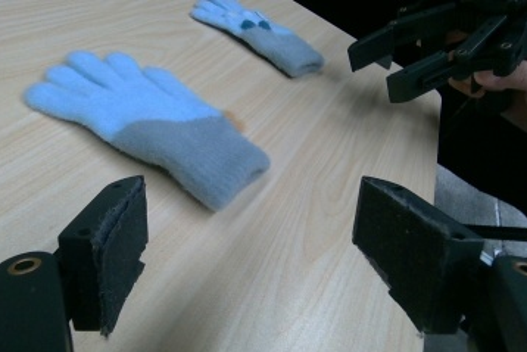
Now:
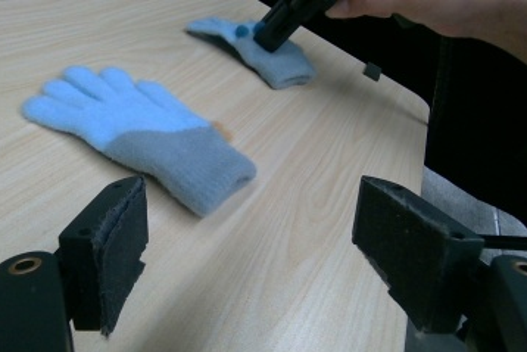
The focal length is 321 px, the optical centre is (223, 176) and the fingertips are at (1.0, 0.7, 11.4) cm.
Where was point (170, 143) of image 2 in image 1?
[180, 133]
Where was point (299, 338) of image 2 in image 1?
[317, 337]
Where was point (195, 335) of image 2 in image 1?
[210, 335]
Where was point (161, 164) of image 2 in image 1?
[172, 155]
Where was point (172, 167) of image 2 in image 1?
[184, 158]
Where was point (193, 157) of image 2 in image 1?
[205, 148]
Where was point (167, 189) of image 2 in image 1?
[178, 182]
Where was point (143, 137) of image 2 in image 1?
[153, 127]
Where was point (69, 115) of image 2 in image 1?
[75, 103]
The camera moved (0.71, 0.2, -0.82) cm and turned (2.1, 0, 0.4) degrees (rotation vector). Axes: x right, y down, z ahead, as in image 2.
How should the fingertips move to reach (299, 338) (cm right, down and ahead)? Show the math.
In image 1: (317, 337)
Lens distortion: small
With the camera's turn undone = (317, 337) rotated by (-2.1, 0, -0.4) degrees = (320, 351)
Disparity in x = 320 − 299 = 21 px
Pixels from centre = 320 − 223 = 97 px
Depth = (focal length × move right − pixels from centre × move ahead) / disparity = (321 × 0.71 − 97 × (-0.82)) / 21 = (227.91 − (-79.54)) / 21 = 307.45 / 21 = 14.6 cm
Right of the camera = (x − centre x) × depth / focal length = (299 − 223) × 14.6 / 321 = 3.5 cm
Down from the camera = (y − centre y) × depth / focal length = (338 − 176) × 14.6 / 321 = 7.4 cm
From the fingertips = (right, down, depth) − fingertips = (3.5, 7.4, 14.6) − (1.0, 0.7, 11.4) = (2.5, 6.7, 3.2) cm
Between the fingers? no
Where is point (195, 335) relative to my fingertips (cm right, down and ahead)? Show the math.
In image 1: (210, 335)
Lens distortion: small
With the camera's turn undone = (210, 335) rotated by (-2.1, 0, -0.4) degrees = (211, 350)
Disparity in x = 211 − 195 = 16 px
Pixels from centre = 211 − 223 = -12 px
Depth = (focal length × move right − pixels from centre × move ahead) / disparity = (321 × 0.71 − (-12) × (-0.82)) / 16 = (227.91 − 9.84) / 16 = 218.07 / 16 = 13.6 cm
Right of the camera = (x − centre x) × depth / focal length = (195 − 223) × 13.6 / 321 = -1.2 cm
Down from the camera = (y − centre y) × depth / focal length = (335 − 176) × 13.6 / 321 = 6.7 cm
From the fingertips = (right, down, depth) − fingertips = (-1.2, 6.7, 13.6) − (1.0, 0.7, 11.4) = (-2.2, 6.0, 2.2) cm
Between the fingers? no
